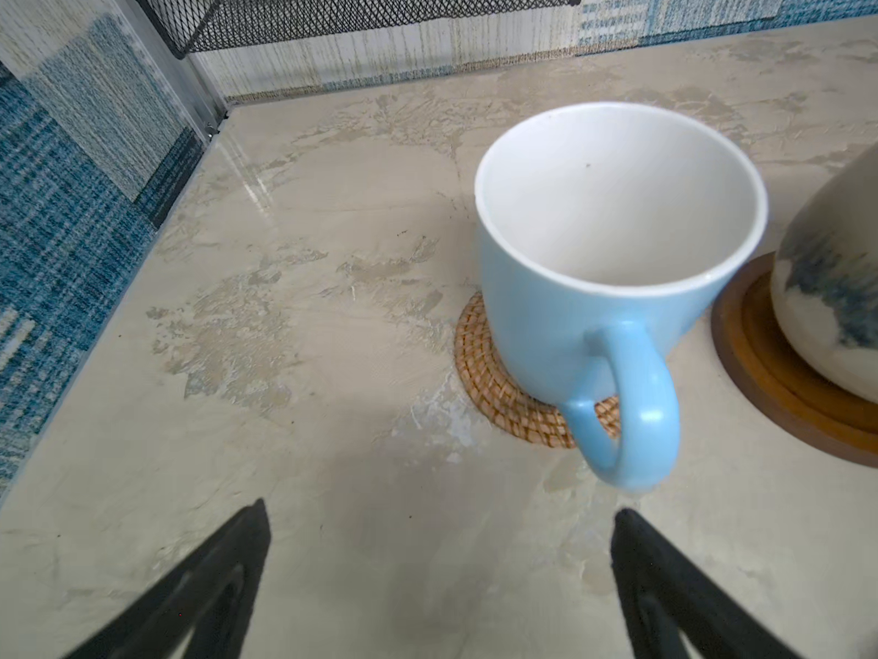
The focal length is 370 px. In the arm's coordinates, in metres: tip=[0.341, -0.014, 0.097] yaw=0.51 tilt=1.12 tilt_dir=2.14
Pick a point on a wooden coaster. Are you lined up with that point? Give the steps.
Wooden coaster: pixel (845, 424)
Spot straight below the gripper: (467, 564)
Error right in the picture ≈ 0.164 m
Error up in the picture ≈ 0.043 m
Picture right, in the arm's axes = (cos(yaw), sin(yaw)) = (cos(0.51), sin(0.51)) = (0.873, 0.488)
Picture up, in the arm's axes = (-sin(yaw), cos(yaw)) = (-0.488, 0.873)
Move = error right × picture right + error up × picture up = 0.164 × (0.873, 0.488) + 0.043 × (-0.488, 0.873) = (0.122, 0.118) m
Goal = tip + move = (0.341, -0.014) + (0.122, 0.118) = (0.463, 0.104) m
Distance to move = √(0.122² + 0.118²) = 0.170 m
Lined up (within 0.02 m)? 0.170 ≥ 0.02, so no
